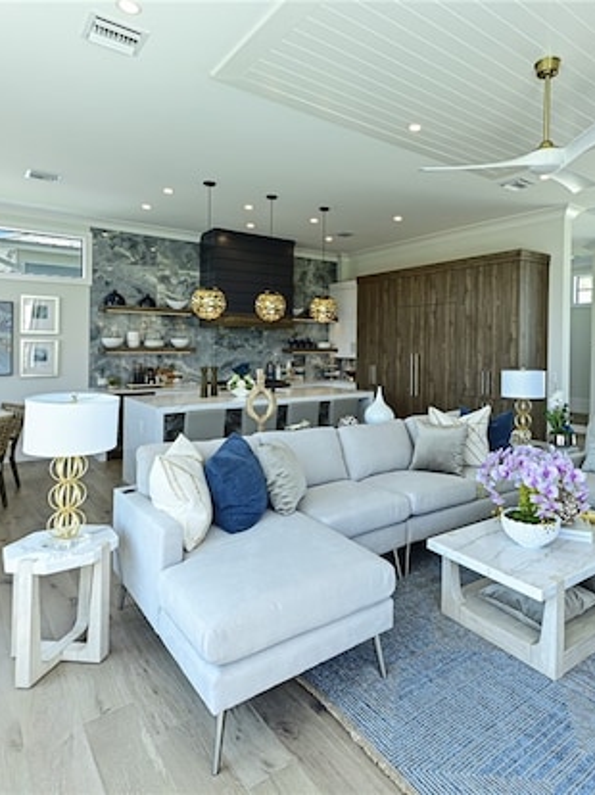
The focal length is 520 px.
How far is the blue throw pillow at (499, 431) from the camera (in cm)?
444.9
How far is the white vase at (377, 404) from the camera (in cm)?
448.8
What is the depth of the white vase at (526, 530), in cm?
263.9
